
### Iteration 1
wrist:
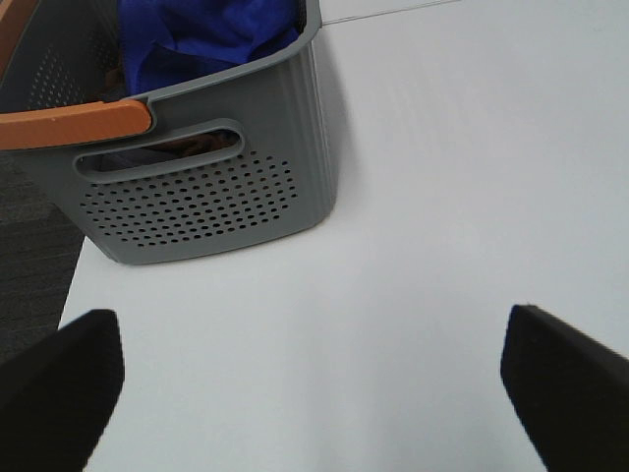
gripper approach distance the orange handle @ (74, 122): 20.9 centimeters
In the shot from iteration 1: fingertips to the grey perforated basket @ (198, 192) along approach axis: 26.4 centimeters

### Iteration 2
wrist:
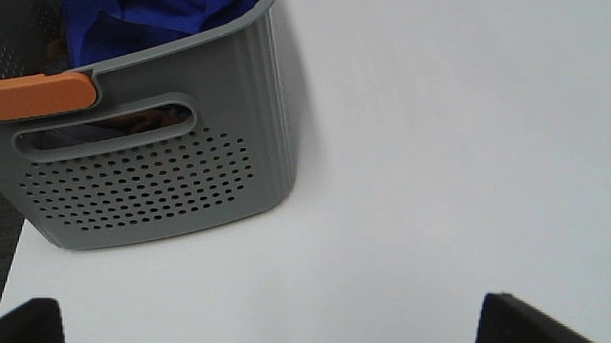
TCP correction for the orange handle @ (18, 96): 14.4 centimeters to the left, 1.7 centimeters up

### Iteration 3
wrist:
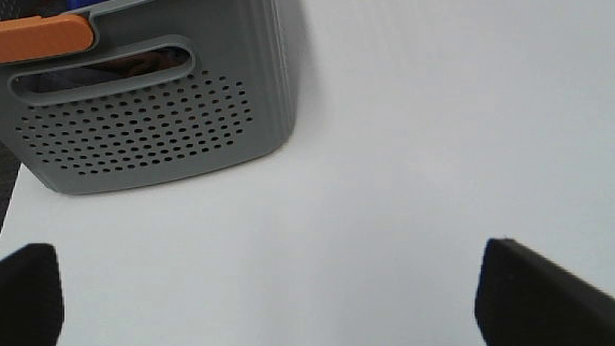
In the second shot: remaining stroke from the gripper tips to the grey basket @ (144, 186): 27.4 centimeters
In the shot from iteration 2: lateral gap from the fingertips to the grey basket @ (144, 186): 9.2 centimeters to the left
